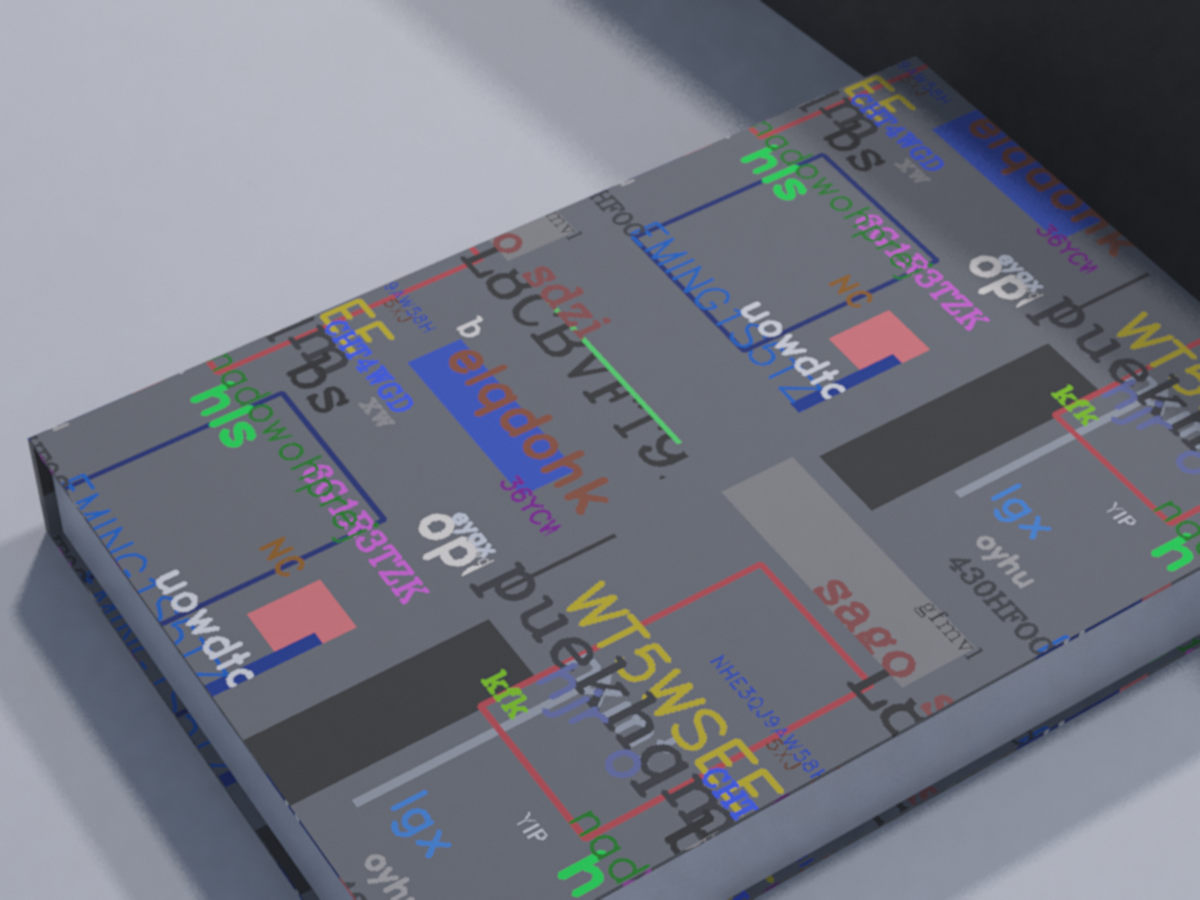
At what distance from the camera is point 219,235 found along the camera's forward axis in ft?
1.58

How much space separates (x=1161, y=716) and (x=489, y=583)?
0.10 m

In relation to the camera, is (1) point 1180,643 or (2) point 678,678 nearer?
(2) point 678,678

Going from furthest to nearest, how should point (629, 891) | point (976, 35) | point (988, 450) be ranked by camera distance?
1. point (976, 35)
2. point (988, 450)
3. point (629, 891)

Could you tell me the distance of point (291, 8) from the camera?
52.5cm

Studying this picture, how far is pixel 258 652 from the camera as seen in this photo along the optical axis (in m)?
0.39

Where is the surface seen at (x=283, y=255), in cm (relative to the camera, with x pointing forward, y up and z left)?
(47.8, 3.4, 5.5)

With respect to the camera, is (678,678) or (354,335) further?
(354,335)

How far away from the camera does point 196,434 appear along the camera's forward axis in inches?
16.43

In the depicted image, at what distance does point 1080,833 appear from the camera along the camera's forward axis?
1.302 ft

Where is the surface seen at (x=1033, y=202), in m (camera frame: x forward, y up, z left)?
(0.456, 0.041, -0.072)

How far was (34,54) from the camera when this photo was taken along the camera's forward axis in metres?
0.51

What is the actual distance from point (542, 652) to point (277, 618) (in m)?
0.04

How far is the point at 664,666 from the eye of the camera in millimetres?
388

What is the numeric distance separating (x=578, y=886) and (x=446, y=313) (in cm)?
11.1

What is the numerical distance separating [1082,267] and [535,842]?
14.3cm

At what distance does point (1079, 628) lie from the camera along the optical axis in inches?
15.51

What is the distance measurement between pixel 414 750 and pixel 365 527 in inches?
1.65

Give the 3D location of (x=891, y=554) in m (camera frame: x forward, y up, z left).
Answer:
(0.403, -0.015, -0.043)

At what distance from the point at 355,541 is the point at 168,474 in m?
0.03

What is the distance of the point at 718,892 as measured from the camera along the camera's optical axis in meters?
0.38

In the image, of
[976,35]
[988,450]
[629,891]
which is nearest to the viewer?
[629,891]
